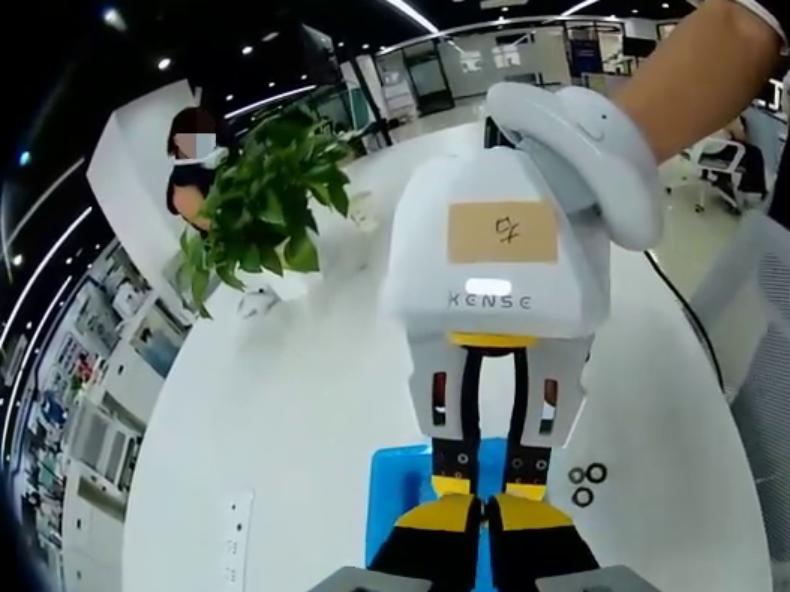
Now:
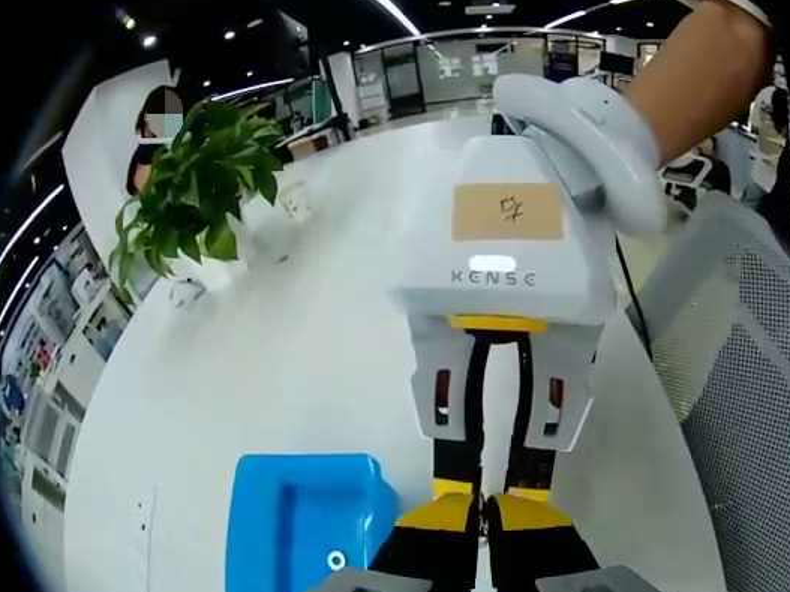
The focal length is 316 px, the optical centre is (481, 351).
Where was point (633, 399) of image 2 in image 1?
[693, 388]
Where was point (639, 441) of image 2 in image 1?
[699, 422]
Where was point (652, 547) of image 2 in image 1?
[711, 506]
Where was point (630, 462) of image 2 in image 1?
[693, 439]
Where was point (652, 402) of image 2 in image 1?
[708, 391]
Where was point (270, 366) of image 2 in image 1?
[373, 371]
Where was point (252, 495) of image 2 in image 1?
[385, 487]
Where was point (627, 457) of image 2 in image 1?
[690, 435]
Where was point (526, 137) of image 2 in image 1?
moved
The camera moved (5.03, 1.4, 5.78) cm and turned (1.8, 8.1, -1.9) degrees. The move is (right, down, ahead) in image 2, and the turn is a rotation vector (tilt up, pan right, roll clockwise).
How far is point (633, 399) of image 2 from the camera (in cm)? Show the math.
Match in image 1: (693, 388)
Lens distortion: too large to triangulate
Estimated depth ≈ 24.2 cm
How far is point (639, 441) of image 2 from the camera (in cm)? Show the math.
Match in image 1: (699, 422)
Lens distortion: too large to triangulate
Estimated depth ≈ 21.8 cm
